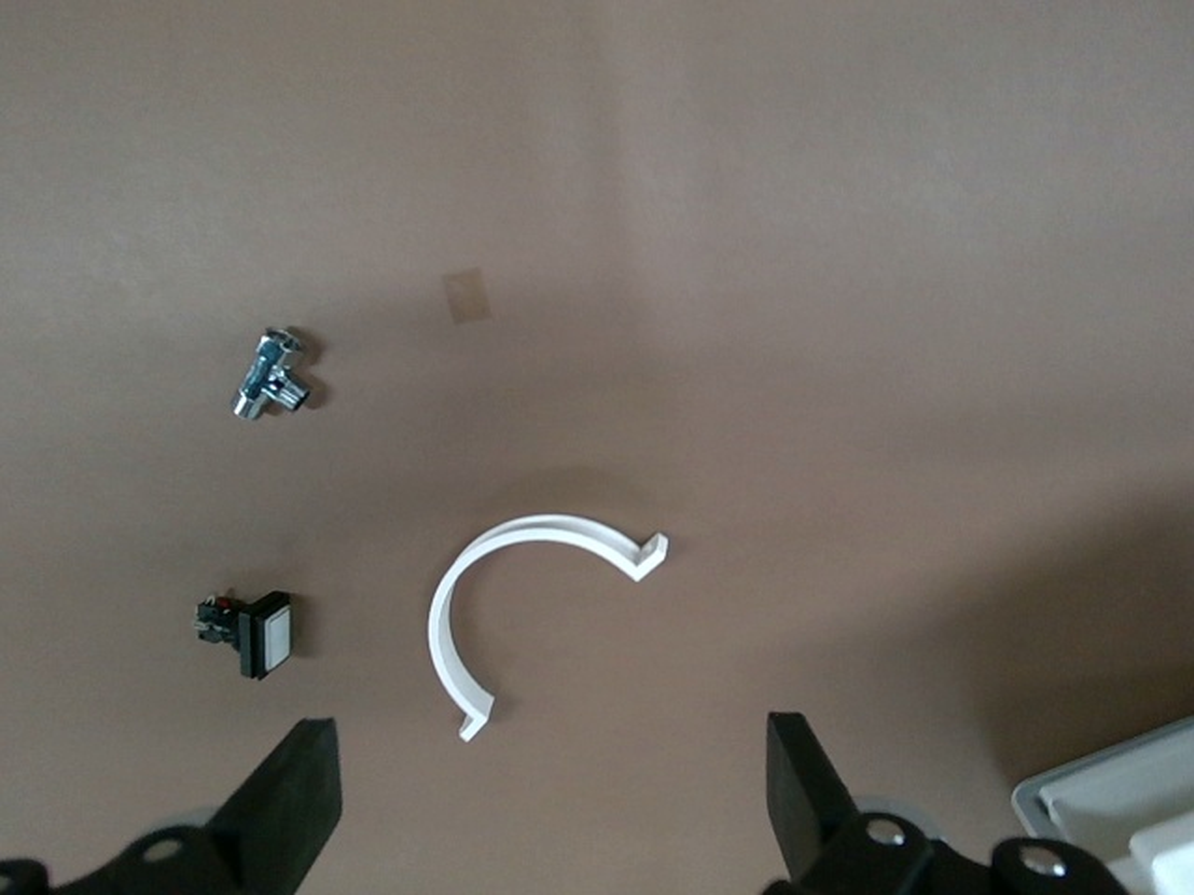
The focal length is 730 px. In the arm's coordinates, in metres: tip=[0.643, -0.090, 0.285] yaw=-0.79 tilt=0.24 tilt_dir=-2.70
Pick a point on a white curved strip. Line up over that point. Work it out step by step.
White curved strip: at (590, 536)
Where the gripper would land: (622, 412)
Error right in the picture ≈ -0.020 m
Error up in the picture ≈ -0.076 m
Picture right, in the arm's axes = (cos(yaw), sin(yaw)) = (cos(-0.79), sin(-0.79)) = (0.704, -0.710)
Picture up, in the arm's axes = (-sin(yaw), cos(yaw)) = (0.710, 0.704)
Move = error right × picture right + error up × picture up = -0.020 × (0.704, -0.710) + (-0.076) × (0.710, 0.704) = (-0.068, -0.039) m
New position = tip + move = (0.643, -0.090) + (-0.068, -0.039) = (0.575, -0.129) m
Distance to move = √((-0.068)² + (-0.039)²) = 0.078 m
Lined up already (within 0.02 m)? 0.078 ≥ 0.02, so no
